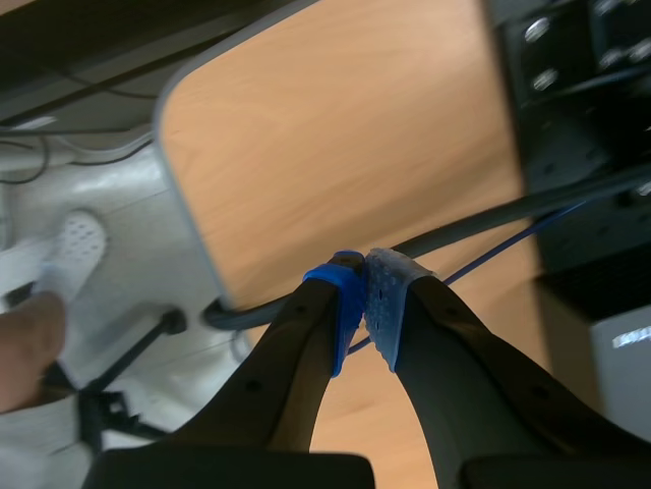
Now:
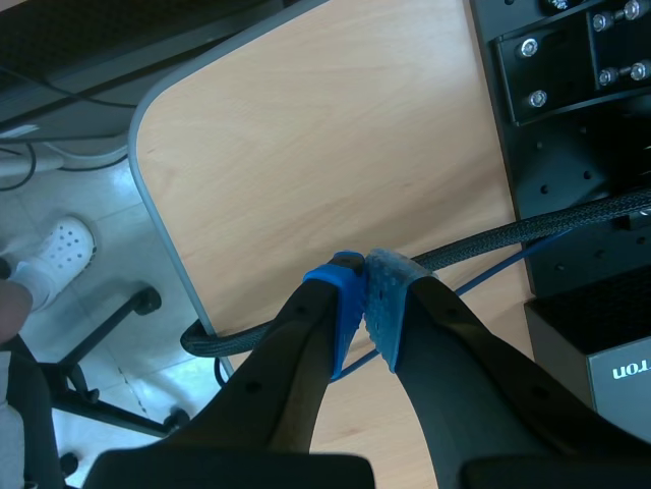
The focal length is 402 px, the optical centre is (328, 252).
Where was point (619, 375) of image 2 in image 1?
[620, 344]
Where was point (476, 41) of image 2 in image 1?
[485, 24]
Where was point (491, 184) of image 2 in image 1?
[500, 164]
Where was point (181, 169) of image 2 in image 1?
[203, 150]
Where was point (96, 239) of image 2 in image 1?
[108, 231]
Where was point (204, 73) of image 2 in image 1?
[226, 58]
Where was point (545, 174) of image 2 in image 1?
[550, 154]
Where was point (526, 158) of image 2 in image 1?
[532, 138]
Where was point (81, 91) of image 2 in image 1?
[100, 82]
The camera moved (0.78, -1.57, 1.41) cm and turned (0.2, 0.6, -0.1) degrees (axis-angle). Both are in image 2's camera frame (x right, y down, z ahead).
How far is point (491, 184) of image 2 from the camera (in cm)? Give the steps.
Same point in image 1: (500, 164)
Lens distortion: small
Without the rotation = (500, 164) rotated by (-0.2, -0.6, 0.1) degrees = (495, 166)
Disparity in y = 166 − 184 = -18 px
Pixels from centre = 166 − 252 = -86 px
Depth = (focal length × move down − pixels from centre × move ahead) / disparity = (402 × (-1.57) − (-86) × 1.41) / (-18) = (-631.14 − (-121.26)) / (-18) = -509.88 / (-18) = 28.3 cm
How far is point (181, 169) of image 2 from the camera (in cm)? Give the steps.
Same point in image 1: (203, 150)
Lens distortion: small
Without the rotation = (203, 150) rotated by (-0.2, -0.6, 0.1) degrees = (199, 151)
Disparity in x = 199 − 181 = 18 px
Pixels from centre = 199 − 328 = -129 px
Depth = (focal length × move right − pixels from centre × move ahead) / disparity = (402 × 0.78 − (-129) × 1.41) / 18 = (313.56 − (-181.89)) / 18 = 495.45 / 18 = 27.5 cm
